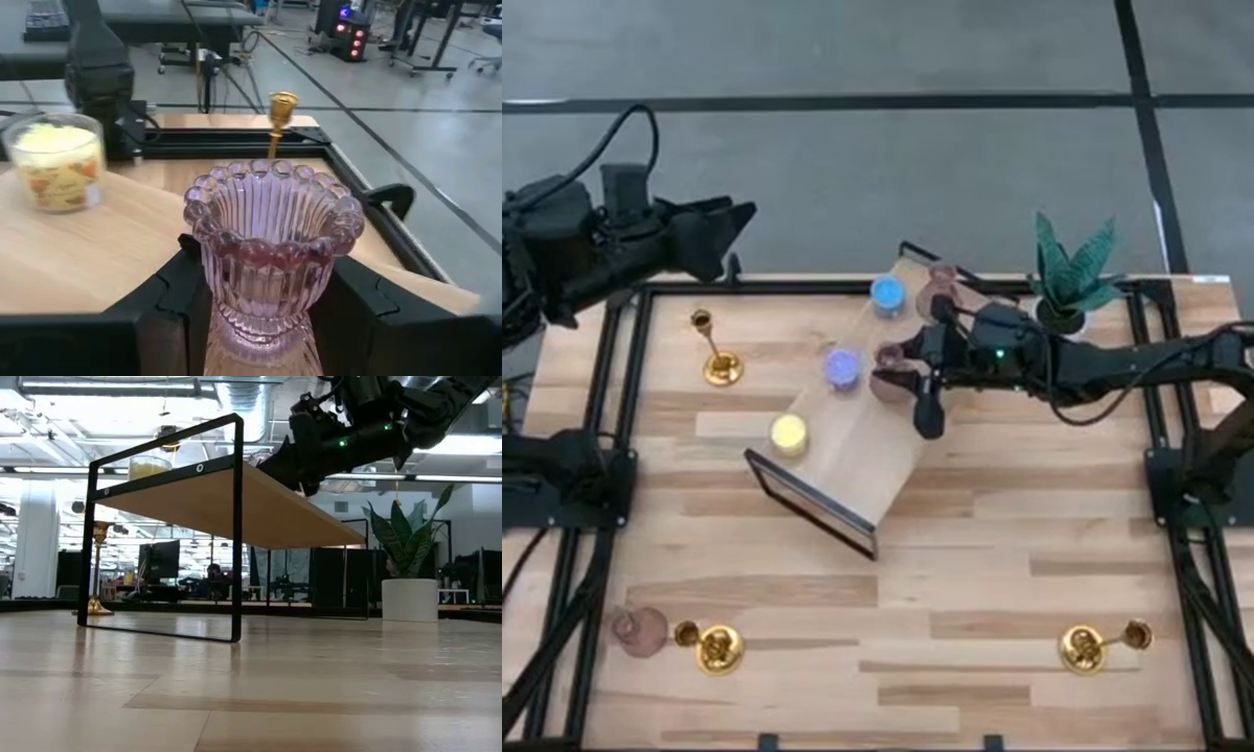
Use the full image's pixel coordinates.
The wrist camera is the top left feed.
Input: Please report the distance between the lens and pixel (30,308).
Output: It's 141 mm away.
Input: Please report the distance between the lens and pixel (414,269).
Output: It's 388 mm away.
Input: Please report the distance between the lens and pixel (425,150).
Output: It's 2703 mm away.
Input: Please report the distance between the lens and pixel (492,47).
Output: It's 4994 mm away.
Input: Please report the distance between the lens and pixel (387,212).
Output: It's 463 mm away.
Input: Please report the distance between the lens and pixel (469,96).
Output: It's 3908 mm away.
